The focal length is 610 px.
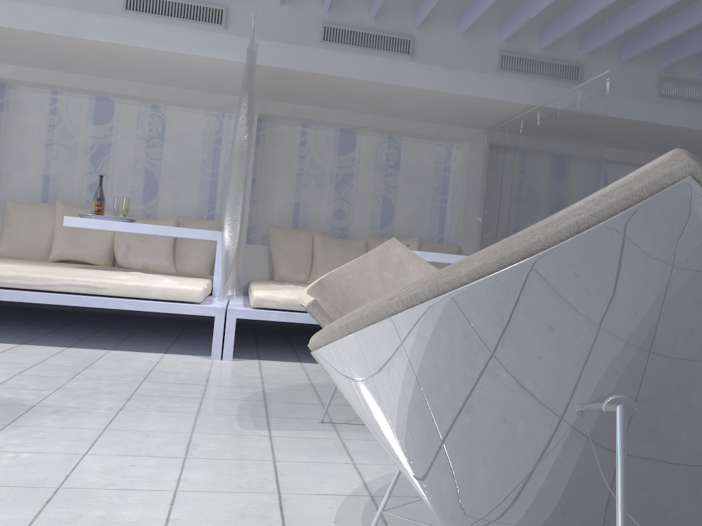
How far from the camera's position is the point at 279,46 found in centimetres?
447

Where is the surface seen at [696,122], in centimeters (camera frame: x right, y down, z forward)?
(288, -118, 507)

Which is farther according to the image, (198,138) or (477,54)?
(198,138)

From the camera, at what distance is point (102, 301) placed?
331 centimetres

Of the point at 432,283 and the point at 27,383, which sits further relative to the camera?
the point at 27,383

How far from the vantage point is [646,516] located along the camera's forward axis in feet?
2.73

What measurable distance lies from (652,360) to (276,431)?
5.32 feet

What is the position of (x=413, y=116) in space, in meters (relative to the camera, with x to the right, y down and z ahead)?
(0.57, -1.33, 5.54)

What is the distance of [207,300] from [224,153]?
2188mm

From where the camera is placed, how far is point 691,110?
5.06 m

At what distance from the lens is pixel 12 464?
5.24 feet

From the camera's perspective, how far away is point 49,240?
5002 mm

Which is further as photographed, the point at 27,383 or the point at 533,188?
the point at 533,188

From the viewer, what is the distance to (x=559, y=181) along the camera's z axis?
4274 mm

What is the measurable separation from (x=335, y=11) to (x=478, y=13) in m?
1.05

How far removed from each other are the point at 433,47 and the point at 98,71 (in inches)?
108

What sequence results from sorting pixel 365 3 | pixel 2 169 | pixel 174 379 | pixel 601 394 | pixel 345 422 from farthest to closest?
1. pixel 2 169
2. pixel 365 3
3. pixel 174 379
4. pixel 345 422
5. pixel 601 394

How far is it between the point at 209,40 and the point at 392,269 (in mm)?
2511

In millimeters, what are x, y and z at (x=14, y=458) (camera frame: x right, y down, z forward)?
(-910, 529, 1642)

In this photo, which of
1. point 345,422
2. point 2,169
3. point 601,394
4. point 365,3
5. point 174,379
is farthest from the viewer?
point 2,169

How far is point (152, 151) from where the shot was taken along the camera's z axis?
5469mm

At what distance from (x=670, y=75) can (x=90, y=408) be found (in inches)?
197

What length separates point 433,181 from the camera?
593 centimetres
